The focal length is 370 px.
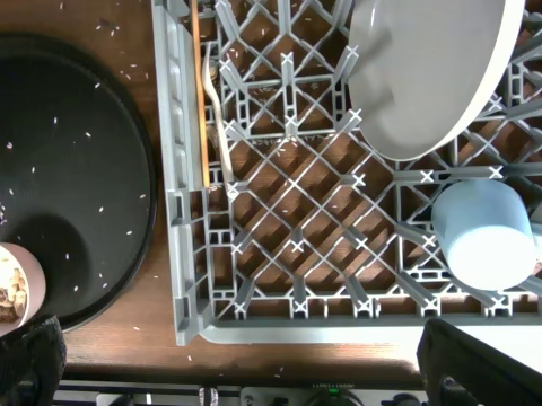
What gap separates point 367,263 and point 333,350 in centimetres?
10.8

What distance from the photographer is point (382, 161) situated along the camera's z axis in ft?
1.289

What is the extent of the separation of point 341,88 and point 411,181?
0.386 feet

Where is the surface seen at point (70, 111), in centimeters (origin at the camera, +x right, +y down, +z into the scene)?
(-23.9, -11.0, 41.5)

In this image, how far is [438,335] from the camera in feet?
0.297

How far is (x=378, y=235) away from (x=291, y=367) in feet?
0.593

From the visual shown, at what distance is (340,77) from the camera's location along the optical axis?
380 millimetres

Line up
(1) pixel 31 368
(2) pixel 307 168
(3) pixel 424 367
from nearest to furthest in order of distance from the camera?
(1) pixel 31 368 < (3) pixel 424 367 < (2) pixel 307 168

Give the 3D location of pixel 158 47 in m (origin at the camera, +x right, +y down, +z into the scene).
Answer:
(-0.098, -0.135, 0.309)

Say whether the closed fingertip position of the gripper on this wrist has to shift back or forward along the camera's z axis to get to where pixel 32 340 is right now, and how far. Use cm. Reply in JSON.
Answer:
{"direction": "back", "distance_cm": 1.8}

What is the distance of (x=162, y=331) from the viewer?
432mm

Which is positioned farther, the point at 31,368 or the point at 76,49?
the point at 76,49

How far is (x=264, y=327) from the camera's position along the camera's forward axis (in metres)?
0.398

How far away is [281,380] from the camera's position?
1.400 feet

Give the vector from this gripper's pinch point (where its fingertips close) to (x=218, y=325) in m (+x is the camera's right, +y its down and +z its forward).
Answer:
(-0.049, 0.100, 0.304)

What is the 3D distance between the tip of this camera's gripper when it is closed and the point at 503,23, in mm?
217

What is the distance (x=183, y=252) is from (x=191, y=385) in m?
0.196

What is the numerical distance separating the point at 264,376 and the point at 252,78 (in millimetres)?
339

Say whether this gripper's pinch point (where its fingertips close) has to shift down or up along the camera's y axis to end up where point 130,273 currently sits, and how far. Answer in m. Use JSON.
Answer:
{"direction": "down", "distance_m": 0.047}

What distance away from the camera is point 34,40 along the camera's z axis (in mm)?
399

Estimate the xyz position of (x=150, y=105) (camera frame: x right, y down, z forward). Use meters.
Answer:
(-0.139, -0.113, 0.411)

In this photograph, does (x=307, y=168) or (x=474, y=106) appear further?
(x=307, y=168)

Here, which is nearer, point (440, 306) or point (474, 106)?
point (474, 106)

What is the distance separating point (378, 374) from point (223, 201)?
26.1cm

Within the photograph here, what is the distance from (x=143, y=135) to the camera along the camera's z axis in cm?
40.4

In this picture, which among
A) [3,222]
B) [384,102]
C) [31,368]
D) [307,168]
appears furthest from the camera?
[3,222]

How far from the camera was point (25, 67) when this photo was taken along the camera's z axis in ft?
1.361
